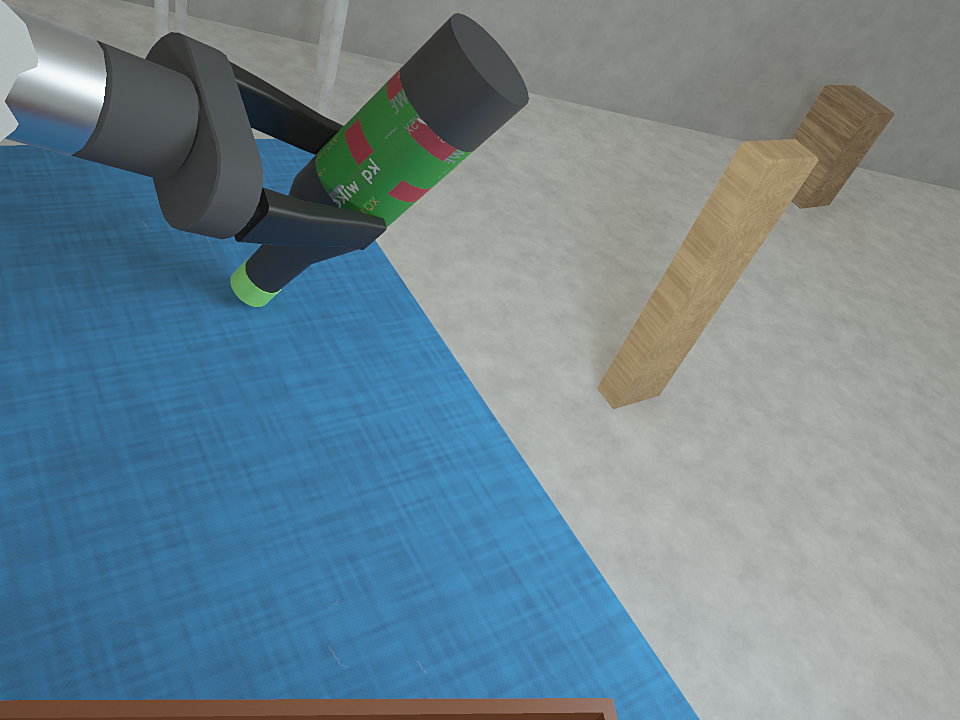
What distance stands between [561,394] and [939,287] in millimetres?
1625

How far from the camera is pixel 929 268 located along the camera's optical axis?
259.2 centimetres

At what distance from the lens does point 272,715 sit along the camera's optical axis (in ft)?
0.927

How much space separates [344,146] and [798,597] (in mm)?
1314

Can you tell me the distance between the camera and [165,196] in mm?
378

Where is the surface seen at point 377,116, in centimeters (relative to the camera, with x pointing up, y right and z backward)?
(13.3, -5.6, -42.2)

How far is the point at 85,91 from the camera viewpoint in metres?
0.319

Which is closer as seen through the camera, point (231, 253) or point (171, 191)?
point (171, 191)

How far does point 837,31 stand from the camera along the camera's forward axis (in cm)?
262.4

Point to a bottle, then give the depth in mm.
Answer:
[399, 144], 420 mm

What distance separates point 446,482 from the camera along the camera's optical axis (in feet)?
1.560

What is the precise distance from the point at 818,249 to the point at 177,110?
2431 millimetres

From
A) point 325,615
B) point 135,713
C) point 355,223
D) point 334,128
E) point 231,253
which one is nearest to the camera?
point 135,713

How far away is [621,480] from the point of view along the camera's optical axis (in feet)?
4.917

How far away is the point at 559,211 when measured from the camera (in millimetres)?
2140

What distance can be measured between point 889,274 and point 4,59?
264.5 centimetres

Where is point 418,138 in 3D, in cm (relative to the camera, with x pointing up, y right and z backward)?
(11.9, -3.3, -41.6)

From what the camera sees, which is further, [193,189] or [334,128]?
[334,128]
